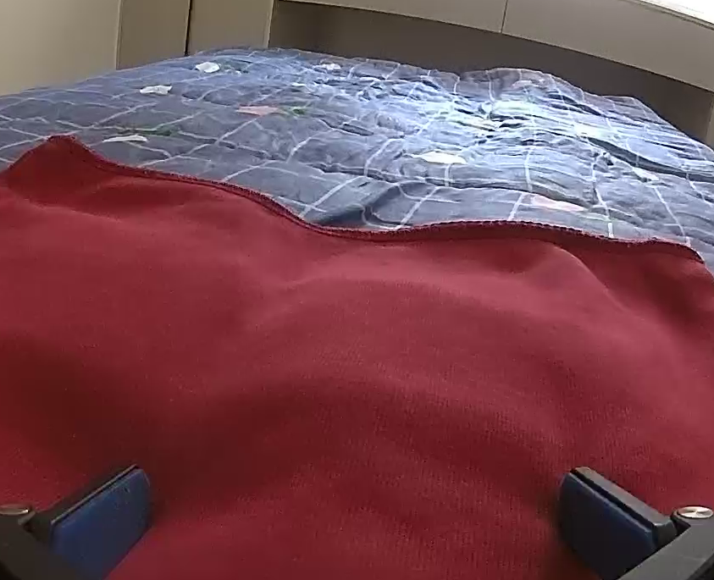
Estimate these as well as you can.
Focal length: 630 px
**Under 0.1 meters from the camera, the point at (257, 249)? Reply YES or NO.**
NO

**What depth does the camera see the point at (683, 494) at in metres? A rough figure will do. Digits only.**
0.16

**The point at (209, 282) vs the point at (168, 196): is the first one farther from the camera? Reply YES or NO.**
NO

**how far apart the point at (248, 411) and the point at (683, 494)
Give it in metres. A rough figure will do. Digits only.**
0.13

